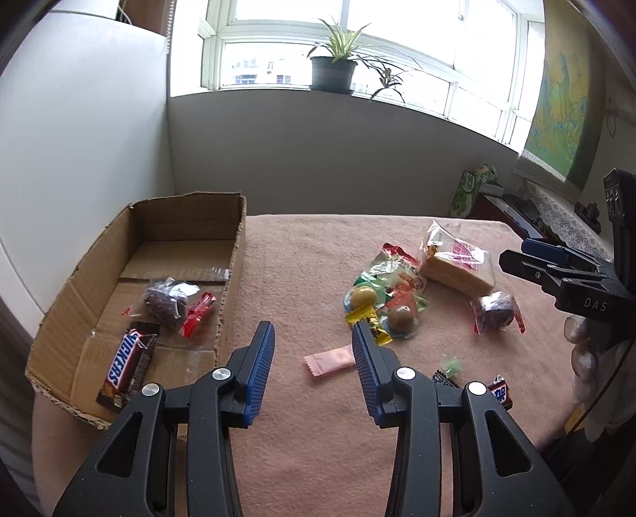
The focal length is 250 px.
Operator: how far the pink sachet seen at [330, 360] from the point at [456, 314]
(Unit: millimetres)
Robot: Around 160 mm, point to point.
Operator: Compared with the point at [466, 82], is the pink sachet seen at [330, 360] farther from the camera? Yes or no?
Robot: No
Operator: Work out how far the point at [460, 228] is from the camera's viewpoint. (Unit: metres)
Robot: 0.400 m or so.
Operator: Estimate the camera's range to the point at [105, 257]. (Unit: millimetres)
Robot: 196 mm, roughly.
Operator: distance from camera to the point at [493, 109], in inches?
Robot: It's roughly 52.1 in from the lens.
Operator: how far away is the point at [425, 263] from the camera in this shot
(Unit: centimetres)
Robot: Its depth is about 26.5 cm.
